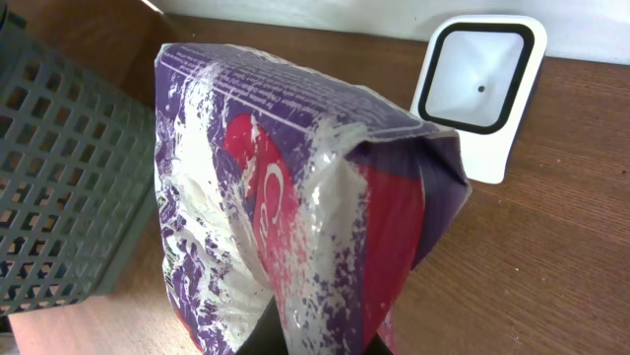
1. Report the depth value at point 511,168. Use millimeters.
298 mm.
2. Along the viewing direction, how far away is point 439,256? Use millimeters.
307 mm.
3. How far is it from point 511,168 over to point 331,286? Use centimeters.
29.9 cm.
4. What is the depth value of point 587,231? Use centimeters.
25.6 cm.
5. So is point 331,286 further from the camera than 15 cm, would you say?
No.
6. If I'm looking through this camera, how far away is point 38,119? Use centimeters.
38.0 cm.
